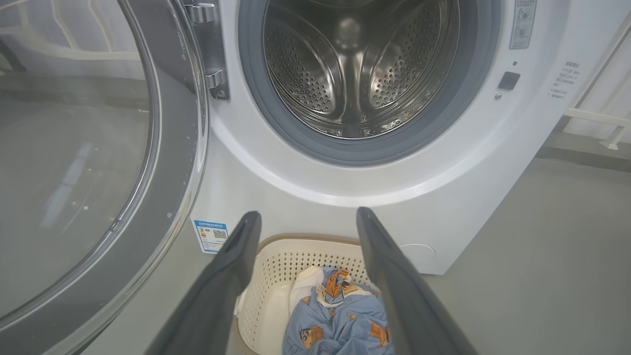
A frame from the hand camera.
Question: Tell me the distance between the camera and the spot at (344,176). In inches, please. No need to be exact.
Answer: 17 inches

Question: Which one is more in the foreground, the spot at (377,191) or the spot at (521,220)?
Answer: the spot at (377,191)

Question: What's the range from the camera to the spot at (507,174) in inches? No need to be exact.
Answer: 15 inches

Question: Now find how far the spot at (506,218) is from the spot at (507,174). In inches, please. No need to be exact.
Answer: 20 inches

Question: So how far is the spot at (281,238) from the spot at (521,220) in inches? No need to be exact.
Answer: 31 inches

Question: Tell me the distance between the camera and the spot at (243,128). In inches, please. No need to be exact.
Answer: 15 inches

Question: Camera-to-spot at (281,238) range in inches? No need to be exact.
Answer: 19 inches

